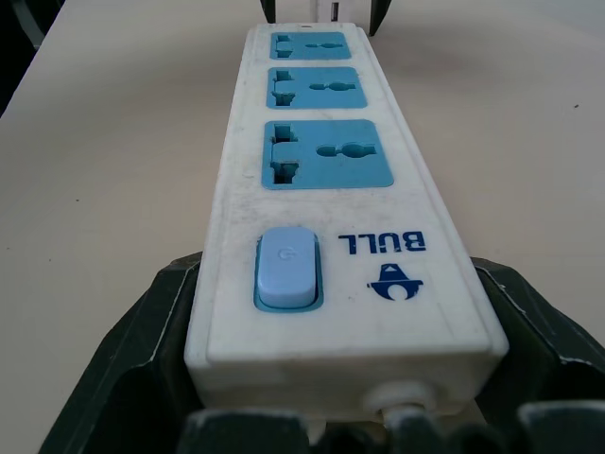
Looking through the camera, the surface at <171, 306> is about 66 millimetres away.
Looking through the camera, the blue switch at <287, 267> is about 67 millimetres away.
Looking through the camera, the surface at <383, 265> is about 70 millimetres away.
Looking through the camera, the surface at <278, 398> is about 66 millimetres away.
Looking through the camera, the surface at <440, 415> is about 74 millimetres away.
